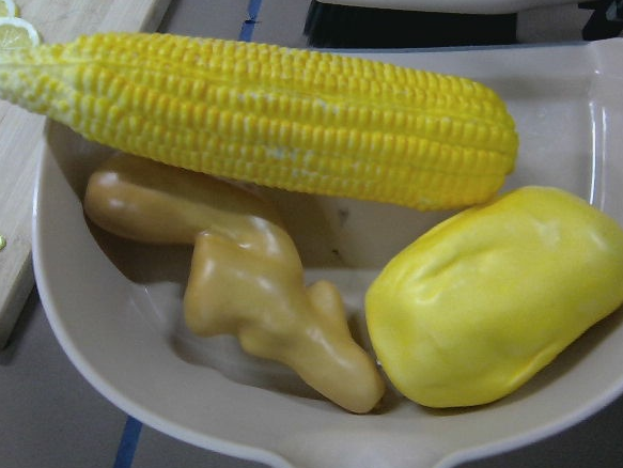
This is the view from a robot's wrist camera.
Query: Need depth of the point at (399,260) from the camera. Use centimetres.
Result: Looks like 18.3 cm.
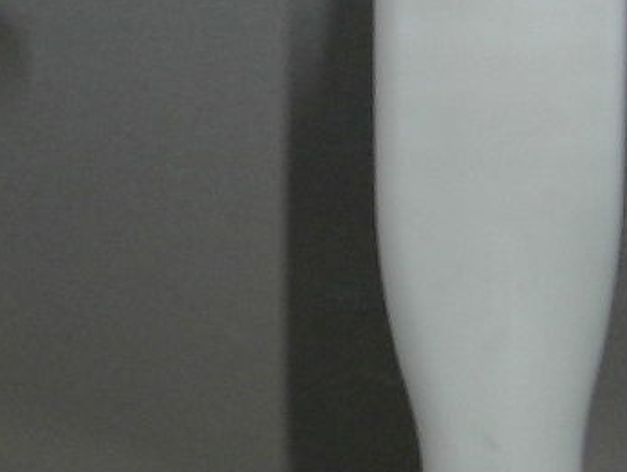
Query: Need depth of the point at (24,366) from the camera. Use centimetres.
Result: Looks like 22.6 cm.
